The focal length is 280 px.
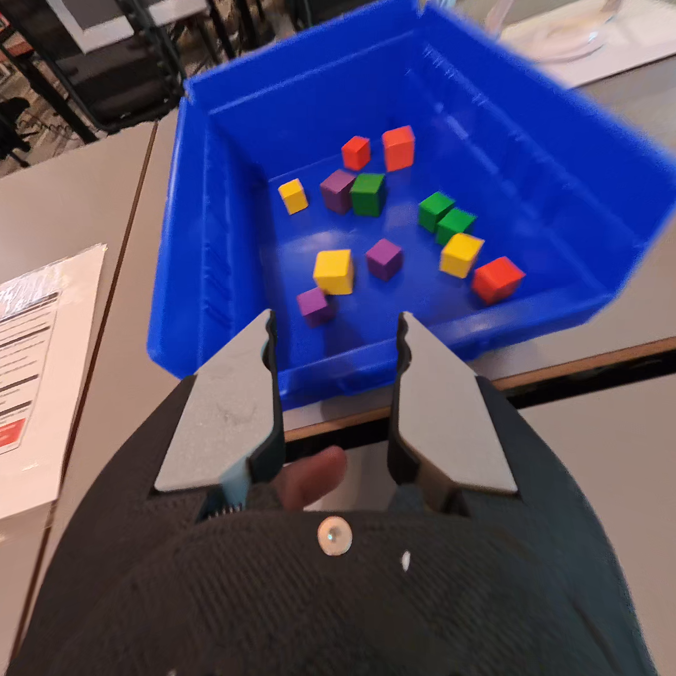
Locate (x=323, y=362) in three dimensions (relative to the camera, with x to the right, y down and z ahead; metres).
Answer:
(-0.008, 0.013, 0.150)

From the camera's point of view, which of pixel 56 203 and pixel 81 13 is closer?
pixel 56 203

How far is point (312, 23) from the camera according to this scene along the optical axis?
1.359 meters

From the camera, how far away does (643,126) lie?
0.248 metres

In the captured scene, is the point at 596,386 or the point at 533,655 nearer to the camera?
the point at 533,655

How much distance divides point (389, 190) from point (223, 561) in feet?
0.989

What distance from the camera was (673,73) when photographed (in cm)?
26.9

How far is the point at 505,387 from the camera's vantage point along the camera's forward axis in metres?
0.182

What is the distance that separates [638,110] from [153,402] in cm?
49.6

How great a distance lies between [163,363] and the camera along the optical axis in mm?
123

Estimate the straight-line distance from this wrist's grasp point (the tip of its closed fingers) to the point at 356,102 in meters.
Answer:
0.260

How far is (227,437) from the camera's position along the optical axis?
71mm

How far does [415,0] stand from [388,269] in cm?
22.2

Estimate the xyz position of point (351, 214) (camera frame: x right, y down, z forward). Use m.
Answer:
(0.013, -0.119, 0.274)

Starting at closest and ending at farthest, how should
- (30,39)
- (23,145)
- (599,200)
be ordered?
(599,200)
(30,39)
(23,145)

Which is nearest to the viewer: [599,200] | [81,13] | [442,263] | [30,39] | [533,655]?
[533,655]

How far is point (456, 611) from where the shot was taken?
42mm

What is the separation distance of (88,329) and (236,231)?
18.8 centimetres

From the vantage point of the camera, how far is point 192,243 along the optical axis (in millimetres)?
174

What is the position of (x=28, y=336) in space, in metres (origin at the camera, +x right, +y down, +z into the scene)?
(-0.324, -0.002, 0.297)

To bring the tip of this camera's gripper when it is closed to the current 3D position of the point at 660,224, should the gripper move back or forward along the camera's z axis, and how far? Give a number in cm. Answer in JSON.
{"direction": "back", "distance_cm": 4.1}

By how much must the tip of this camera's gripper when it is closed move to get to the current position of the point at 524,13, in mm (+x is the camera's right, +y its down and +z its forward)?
(252, -422, 229)

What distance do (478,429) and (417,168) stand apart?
0.286 metres

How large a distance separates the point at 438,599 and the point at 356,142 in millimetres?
343

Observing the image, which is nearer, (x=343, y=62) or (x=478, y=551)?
(x=478, y=551)

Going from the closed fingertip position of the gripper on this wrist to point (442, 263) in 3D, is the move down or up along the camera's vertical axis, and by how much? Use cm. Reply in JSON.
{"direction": "up", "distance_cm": 4.2}

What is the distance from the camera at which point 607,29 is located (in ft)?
1.042
